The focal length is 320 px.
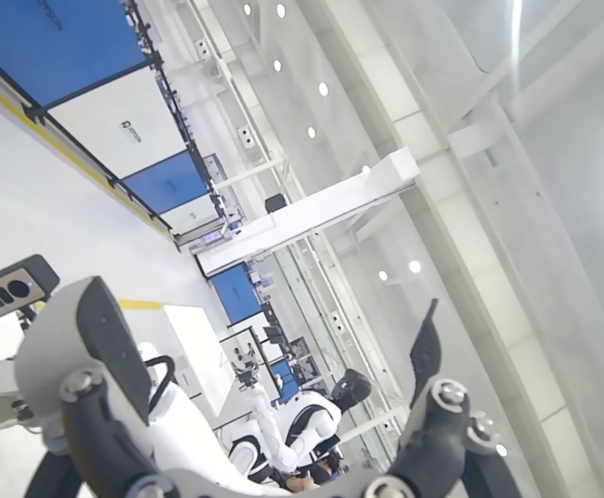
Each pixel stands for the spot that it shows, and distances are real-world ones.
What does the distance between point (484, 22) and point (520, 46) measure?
645 millimetres

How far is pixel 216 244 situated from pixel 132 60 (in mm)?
4056

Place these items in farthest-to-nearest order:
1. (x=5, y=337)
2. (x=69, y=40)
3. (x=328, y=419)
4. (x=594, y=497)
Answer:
(x=594, y=497) > (x=69, y=40) > (x=328, y=419) > (x=5, y=337)

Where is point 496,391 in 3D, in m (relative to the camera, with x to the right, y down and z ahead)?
(3.757, 2.742, 6.152)

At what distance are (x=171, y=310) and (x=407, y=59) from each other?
639.7 cm

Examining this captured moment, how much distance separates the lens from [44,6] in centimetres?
188.4

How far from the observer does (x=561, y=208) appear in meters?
4.717

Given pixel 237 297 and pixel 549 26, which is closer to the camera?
pixel 549 26

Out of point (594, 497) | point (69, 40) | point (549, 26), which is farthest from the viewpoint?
point (594, 497)

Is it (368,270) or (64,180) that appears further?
(368,270)

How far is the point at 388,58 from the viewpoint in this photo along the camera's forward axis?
239.07 inches

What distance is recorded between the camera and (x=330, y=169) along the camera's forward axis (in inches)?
303.19

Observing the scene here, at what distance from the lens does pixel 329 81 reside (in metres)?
6.858

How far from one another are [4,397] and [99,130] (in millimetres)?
3483

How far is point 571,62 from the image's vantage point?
4.012 meters

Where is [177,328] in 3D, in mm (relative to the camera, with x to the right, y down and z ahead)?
(-610, 387, 1505)

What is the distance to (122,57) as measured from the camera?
2485 millimetres

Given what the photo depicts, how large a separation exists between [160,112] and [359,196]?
3.938m

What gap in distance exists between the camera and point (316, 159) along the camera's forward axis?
7.742 m

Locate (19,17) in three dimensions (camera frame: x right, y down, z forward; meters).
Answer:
(-1.732, -1.447, 1.856)

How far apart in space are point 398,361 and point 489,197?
405.7 centimetres

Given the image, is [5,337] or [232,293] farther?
[232,293]

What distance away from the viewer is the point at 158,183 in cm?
424.8
